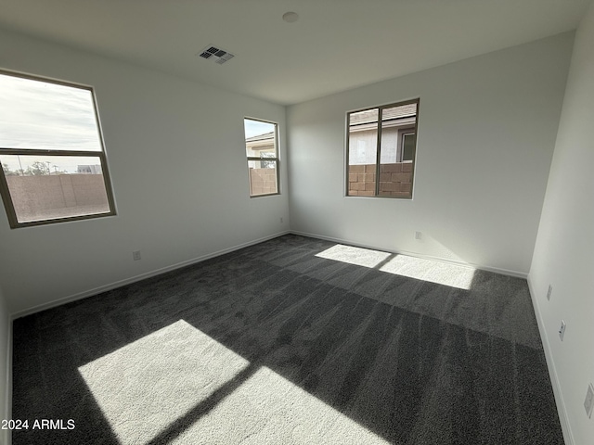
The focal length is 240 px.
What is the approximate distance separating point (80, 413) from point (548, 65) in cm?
496

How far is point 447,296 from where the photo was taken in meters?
2.62

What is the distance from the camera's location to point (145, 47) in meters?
2.52

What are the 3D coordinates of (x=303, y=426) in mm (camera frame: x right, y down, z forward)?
(33, 1129, 1321)

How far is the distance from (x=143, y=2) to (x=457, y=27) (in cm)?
276

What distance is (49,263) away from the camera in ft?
8.34

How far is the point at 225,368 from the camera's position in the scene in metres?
1.74

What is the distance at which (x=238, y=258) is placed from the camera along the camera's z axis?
3945mm

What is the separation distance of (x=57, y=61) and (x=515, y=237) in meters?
5.45

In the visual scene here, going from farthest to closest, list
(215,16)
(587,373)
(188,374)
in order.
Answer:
(215,16)
(188,374)
(587,373)

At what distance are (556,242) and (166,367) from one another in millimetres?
3252

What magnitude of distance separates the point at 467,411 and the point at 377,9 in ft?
9.69

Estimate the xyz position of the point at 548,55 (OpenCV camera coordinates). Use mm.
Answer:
(2637, -1760, 2516)

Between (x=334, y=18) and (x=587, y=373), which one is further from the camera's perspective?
(x=334, y=18)

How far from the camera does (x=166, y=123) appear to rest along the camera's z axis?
128 inches

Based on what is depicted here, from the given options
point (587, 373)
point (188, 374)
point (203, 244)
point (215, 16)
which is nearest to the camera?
point (587, 373)

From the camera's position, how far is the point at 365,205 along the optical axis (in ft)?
13.7

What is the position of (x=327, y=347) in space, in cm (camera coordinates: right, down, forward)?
(24, 100, 192)

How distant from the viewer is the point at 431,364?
1.71 meters

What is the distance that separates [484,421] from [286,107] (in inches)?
202

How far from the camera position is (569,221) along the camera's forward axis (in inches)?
69.3

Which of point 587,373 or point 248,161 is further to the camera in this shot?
point 248,161

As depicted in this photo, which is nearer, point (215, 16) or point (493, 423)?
point (493, 423)
